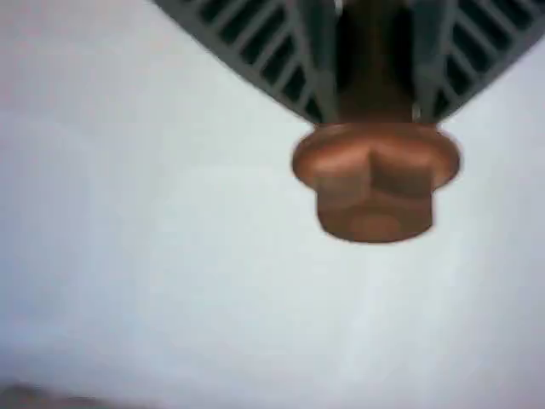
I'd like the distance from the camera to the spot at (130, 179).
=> Roughly 197 millimeters
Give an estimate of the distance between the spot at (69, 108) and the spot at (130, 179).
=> Roughly 43 millimeters
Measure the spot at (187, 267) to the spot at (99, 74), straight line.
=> Roughly 106 millimeters
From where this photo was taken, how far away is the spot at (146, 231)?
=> Roughly 204 millimeters
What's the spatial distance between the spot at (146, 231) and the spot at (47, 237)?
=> Roughly 51 millimeters
